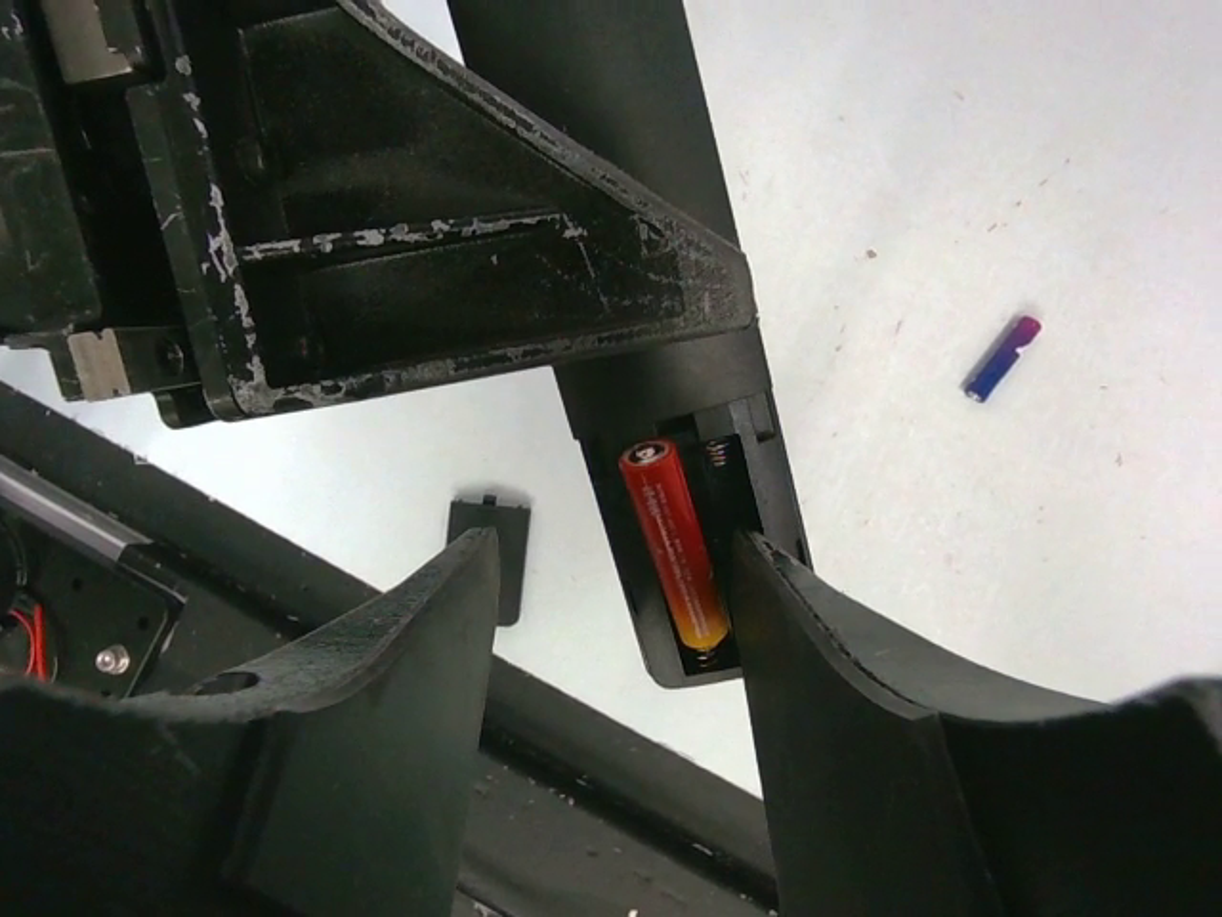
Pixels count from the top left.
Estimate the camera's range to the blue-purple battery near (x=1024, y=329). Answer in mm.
Approx. 333 millimeters.
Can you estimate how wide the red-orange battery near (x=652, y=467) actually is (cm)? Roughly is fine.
Approx. 1 centimeter.
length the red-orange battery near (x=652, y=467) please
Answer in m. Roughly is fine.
Approx. 0.04 meters.
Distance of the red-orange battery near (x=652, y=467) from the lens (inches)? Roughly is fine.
Approx. 5 inches.
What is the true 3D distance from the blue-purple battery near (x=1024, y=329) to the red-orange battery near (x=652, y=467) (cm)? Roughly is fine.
Approx. 27 centimeters.
